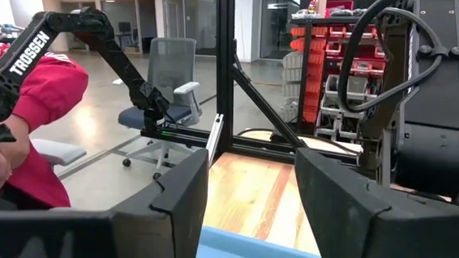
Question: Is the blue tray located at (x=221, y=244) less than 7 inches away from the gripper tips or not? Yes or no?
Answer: No.

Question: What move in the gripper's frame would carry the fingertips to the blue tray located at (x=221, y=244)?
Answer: Left by 0.7 inches, down by 11.0 inches and forward by 8.5 inches.

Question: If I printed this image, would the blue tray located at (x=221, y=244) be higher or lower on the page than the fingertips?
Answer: Lower.

